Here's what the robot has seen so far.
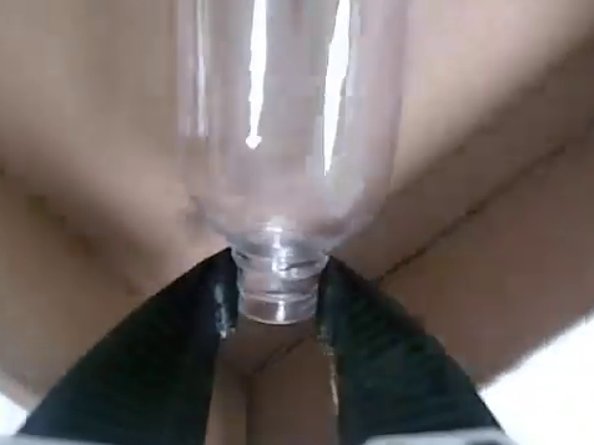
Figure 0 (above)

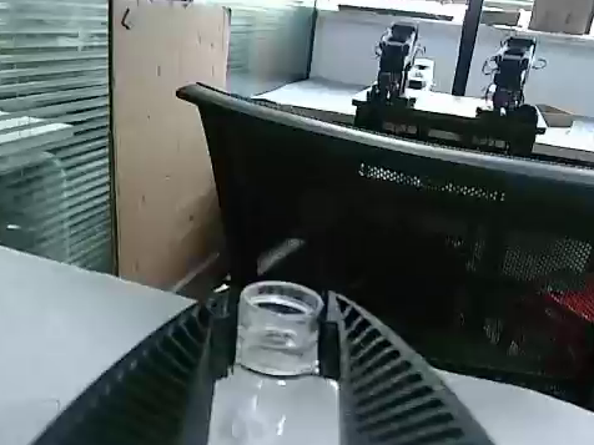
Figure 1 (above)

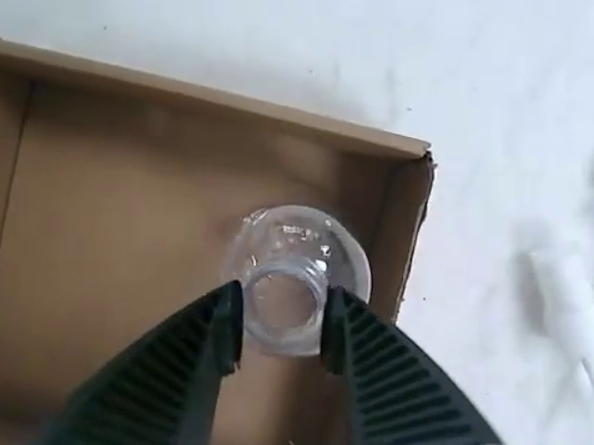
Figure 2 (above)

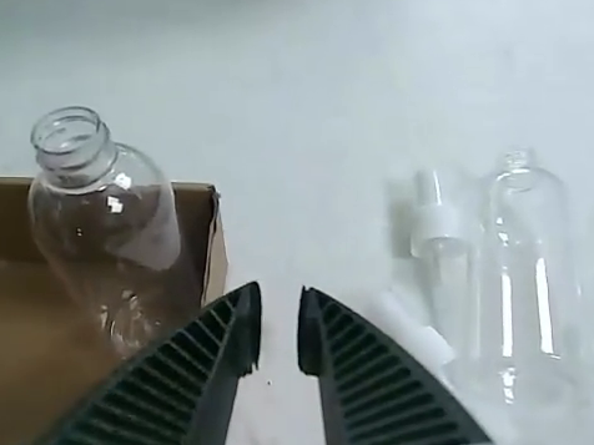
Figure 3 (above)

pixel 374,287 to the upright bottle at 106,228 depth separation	9.5 centimeters
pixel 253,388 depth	21.8 centimeters
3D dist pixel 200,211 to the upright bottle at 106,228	6.3 centimeters
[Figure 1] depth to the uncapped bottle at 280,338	13.0 centimeters
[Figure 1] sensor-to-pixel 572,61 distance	187.4 centimeters
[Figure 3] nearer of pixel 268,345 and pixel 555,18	pixel 268,345
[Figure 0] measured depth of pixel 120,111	13.6 centimeters
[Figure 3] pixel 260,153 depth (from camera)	29.3 centimeters
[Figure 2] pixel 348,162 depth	22.5 centimeters
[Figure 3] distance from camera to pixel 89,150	13.2 centimeters
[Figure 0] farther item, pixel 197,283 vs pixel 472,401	pixel 197,283
